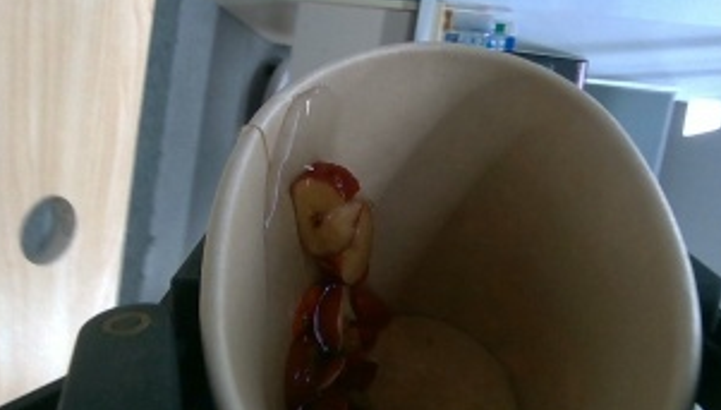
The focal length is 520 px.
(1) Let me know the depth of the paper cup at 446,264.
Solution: 15.4 cm
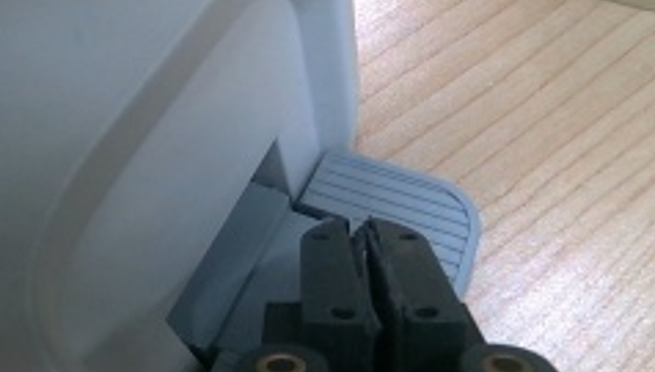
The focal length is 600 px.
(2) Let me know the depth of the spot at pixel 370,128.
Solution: 15.7 cm
